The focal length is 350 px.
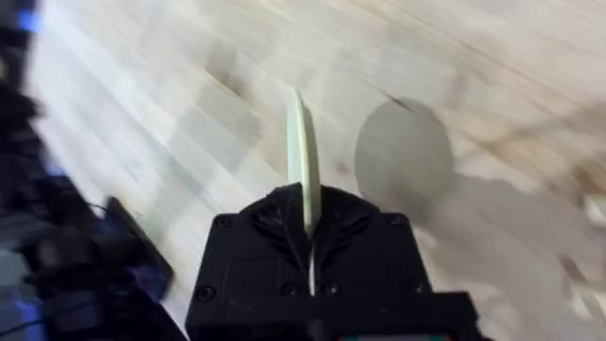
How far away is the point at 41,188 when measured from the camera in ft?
7.917

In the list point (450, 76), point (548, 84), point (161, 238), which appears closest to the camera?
point (548, 84)

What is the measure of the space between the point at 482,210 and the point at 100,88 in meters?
0.624

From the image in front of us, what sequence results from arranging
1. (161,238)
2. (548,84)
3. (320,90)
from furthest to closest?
(161,238), (320,90), (548,84)

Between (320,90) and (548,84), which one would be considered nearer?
(548,84)

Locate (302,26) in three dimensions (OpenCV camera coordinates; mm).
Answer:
(-5, -146, 364)

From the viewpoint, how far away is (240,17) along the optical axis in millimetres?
413

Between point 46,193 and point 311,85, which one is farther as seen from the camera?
point 46,193

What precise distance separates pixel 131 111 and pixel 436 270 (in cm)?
50.3

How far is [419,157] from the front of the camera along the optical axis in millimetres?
306

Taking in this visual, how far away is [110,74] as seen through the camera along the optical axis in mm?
586

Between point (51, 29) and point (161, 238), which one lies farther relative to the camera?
point (51, 29)

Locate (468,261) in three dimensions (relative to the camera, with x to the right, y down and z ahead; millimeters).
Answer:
(135, 81, 292)

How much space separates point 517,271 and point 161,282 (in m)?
0.468

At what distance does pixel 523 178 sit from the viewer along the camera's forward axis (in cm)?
26.4

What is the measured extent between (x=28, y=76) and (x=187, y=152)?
583mm

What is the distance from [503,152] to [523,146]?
14 millimetres

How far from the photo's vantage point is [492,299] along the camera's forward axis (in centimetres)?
28.4

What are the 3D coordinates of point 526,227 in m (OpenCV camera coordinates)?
(0.169, 0.048, 0.266)

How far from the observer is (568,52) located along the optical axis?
0.793 feet

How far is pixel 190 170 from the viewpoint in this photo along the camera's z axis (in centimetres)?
48.3

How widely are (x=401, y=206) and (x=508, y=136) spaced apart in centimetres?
10.5

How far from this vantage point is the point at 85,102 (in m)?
0.640
